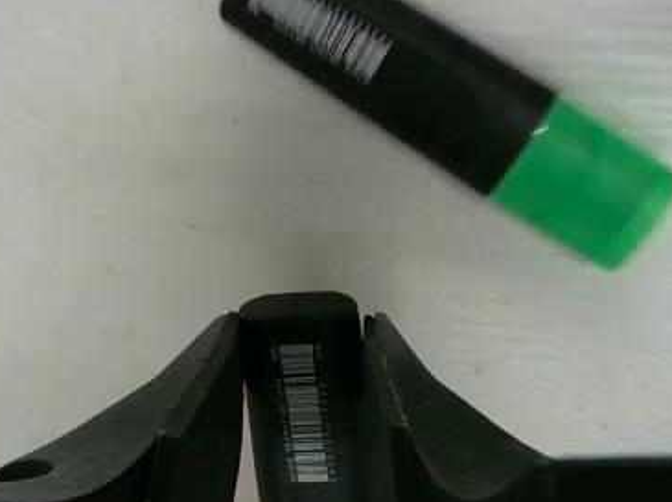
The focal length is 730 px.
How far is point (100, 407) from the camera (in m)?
0.217
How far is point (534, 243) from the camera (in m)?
0.172
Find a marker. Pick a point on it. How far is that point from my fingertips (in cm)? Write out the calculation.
Where the fingertips would meet: pixel (305, 331), depth ≈ 14.9 cm
Marker: pixel (448, 98), depth ≈ 15.0 cm
Ahead = object depth − fingertip depth = 15.0 − 14.9 = 0.1 cm
Right of the fingertips ≈ 2.9 cm
Down from the fingertips ≈ -4.8 cm
Distance = √(ahead² + right² + down²) = √(0.1² + 2.9² + (-4.8)²) = 5.6 cm
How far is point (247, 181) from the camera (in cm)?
18.2
